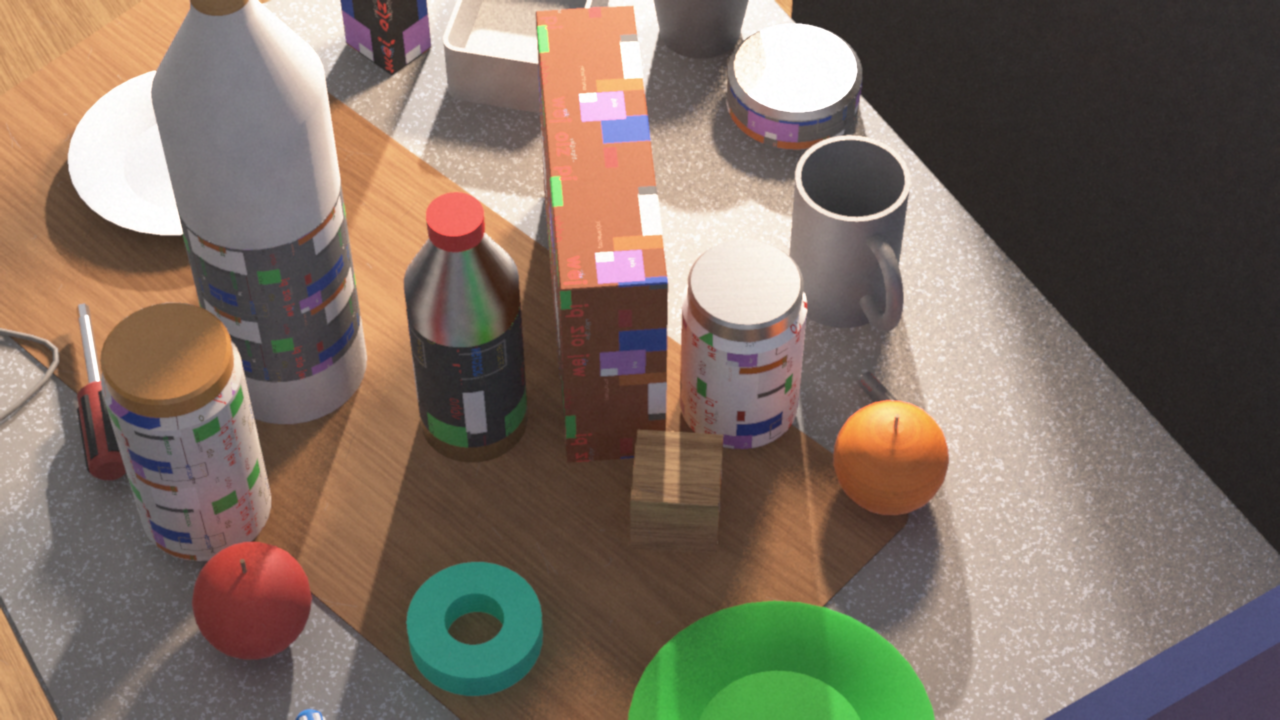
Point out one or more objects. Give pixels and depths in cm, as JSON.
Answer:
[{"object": "jar", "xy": [185, 429], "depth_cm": 118.7}, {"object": "box", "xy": [602, 231], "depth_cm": 123.0}]

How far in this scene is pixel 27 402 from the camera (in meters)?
1.357

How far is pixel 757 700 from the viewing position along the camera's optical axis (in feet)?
4.039

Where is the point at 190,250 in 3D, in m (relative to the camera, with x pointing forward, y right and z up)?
(1.253, -0.241, 0.059)

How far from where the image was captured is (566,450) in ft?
4.345

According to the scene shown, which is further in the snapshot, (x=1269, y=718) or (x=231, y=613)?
(x=231, y=613)

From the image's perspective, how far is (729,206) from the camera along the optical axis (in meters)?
1.450

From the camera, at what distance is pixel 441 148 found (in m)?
1.479

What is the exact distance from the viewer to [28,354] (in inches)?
54.28

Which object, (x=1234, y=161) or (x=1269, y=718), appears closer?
(x=1269, y=718)

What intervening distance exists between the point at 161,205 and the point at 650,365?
0.364m

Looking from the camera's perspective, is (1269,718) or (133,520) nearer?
(1269,718)

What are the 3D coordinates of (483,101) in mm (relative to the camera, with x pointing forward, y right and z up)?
(1501, -100, 166)

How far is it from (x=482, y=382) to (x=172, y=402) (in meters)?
0.179

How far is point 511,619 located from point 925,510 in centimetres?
24.4

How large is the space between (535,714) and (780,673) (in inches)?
5.18

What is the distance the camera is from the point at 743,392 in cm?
128.5

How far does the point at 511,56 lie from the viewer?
1.466m
